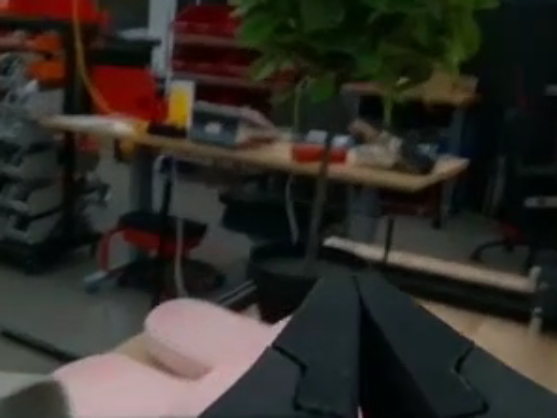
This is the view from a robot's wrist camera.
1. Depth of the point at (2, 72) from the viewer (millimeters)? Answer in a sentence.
The point at (2, 72) appears at a camera distance of 3016 mm.
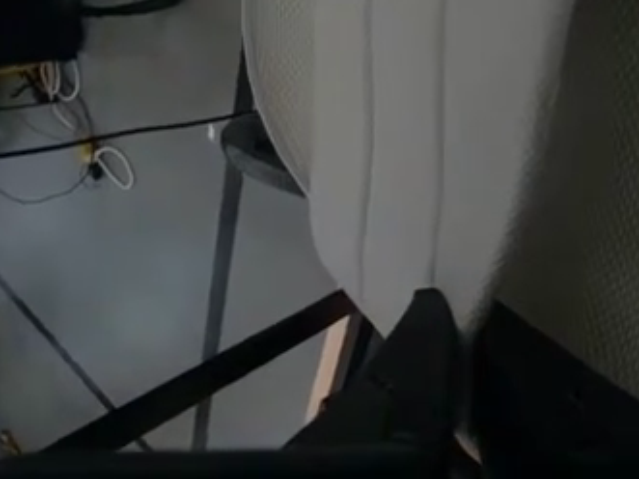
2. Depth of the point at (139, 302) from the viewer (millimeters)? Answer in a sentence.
The point at (139, 302) appears at a camera distance of 2279 mm.
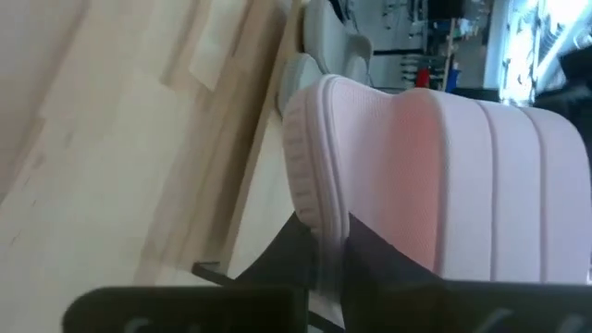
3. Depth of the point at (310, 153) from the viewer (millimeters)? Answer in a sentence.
The point at (310, 153) appears at a camera distance of 95 mm.
